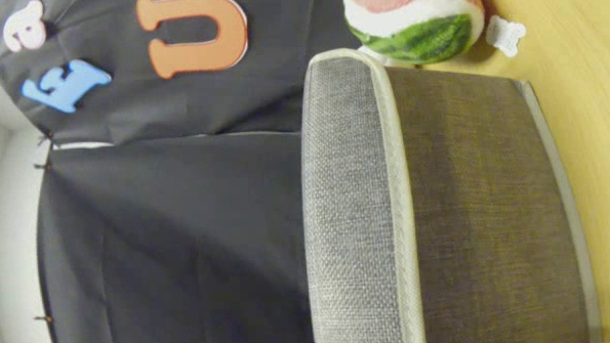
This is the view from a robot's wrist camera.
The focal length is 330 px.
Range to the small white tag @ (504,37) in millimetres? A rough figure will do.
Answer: 263 mm
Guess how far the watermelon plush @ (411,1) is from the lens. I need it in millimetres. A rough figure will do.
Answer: 270 mm
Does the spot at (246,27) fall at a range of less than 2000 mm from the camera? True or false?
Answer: True
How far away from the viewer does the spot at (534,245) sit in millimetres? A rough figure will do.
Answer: 158 mm
